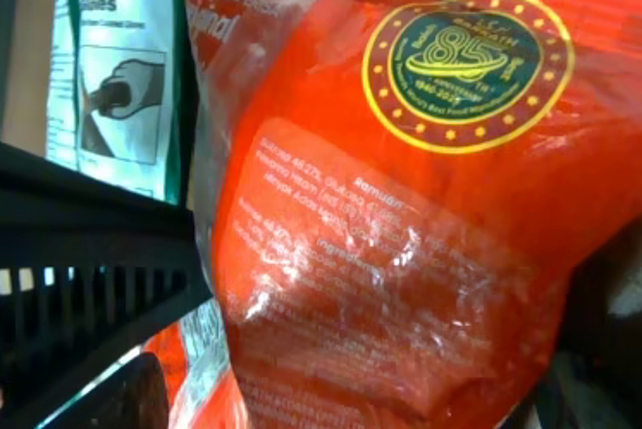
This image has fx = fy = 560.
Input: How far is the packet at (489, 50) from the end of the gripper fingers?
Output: Around 0.060 m, I'd say.
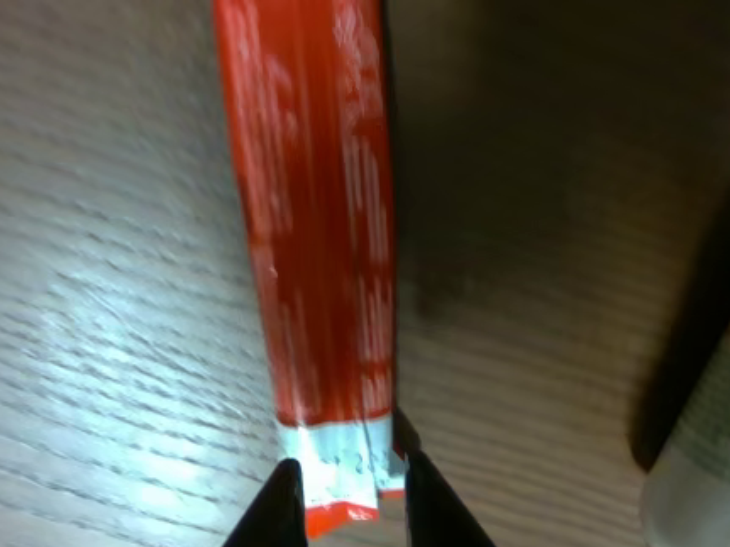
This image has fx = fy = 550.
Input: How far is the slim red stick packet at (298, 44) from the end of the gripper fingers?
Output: Around 0.080 m, I'd say.
